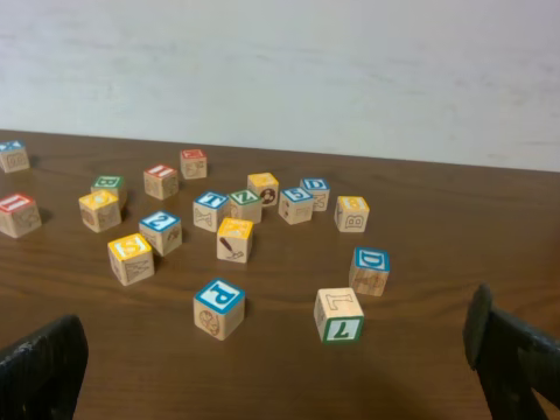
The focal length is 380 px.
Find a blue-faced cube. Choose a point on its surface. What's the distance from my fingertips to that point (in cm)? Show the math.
Where the fingertips would meet: at (270, 347), depth ≈ 9.5 cm
Blue-faced cube: at (219, 299), depth ≈ 29.3 cm
Forward = object depth − fingertip depth = 29.3 − 9.5 = 19.8 cm
Right of the fingertips ≈ -3.9 cm
Down from the fingertips ≈ 3.6 cm
Total distance = √(forward² + right² + down²) = √(19.8² + (-3.9)² + 3.6²) = 20.5 cm
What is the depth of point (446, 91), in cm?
58.4
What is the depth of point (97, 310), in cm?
31.2
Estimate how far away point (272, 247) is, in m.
0.404
